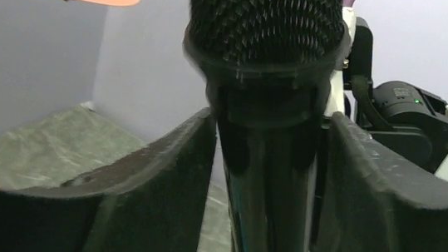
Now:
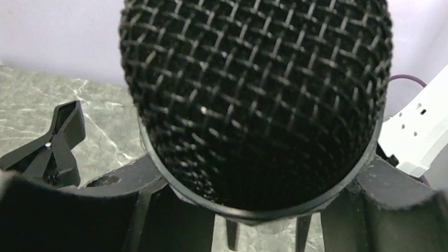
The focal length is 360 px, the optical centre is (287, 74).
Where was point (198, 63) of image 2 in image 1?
moved
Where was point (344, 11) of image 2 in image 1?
moved
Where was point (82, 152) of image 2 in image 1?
hidden
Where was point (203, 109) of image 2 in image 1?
moved
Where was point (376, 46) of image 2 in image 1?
moved
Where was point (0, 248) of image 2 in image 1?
on the gripper
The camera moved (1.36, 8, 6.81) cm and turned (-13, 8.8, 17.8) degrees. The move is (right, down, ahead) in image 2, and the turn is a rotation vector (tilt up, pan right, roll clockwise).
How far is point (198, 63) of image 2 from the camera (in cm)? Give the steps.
Match in image 1: it moved, so can't triangulate
Depth by eye ≈ 7.1 cm
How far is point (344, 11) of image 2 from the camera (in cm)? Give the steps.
Match in image 1: it moved, so can't triangulate
Depth by eye ≈ 7.6 cm
